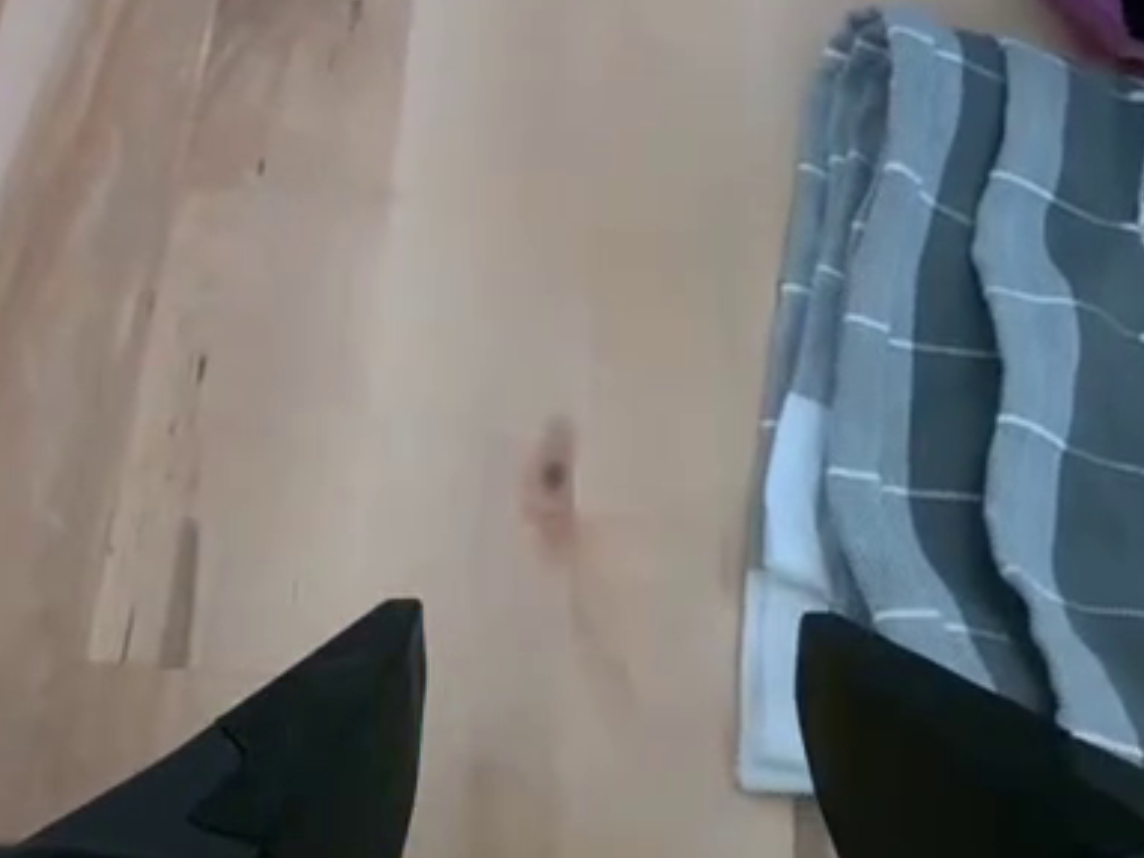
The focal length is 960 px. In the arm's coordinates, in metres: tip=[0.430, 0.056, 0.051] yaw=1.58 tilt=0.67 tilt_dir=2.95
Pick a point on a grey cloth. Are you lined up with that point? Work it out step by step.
Grey cloth: at (1118, 388)
Where the gripper would land if lowered straight down: (519, 691)
Error right in the picture ≈ 0.129 m
Error up in the picture ≈ 0.066 m
Picture right, in the arm's axes = (cos(yaw), sin(yaw)) = (cos(1.58), sin(1.58)) = (-0.009, 1.000)
Picture up, in the arm's axes = (-sin(yaw), cos(yaw)) = (-1.000, -0.009)
Move = error right × picture right + error up × picture up = 0.129 × (-0.009, 1.000) + 0.066 × (-1.000, -0.009) = (-0.067, 0.128) m
New position = tip + move = (0.430, 0.056) + (-0.067, 0.128) = (0.363, 0.184) m
Distance to move = √((-0.067)² + 0.128²) = 0.144 m
Lined up (within 0.02 m)? 0.144 ≥ 0.02, so no
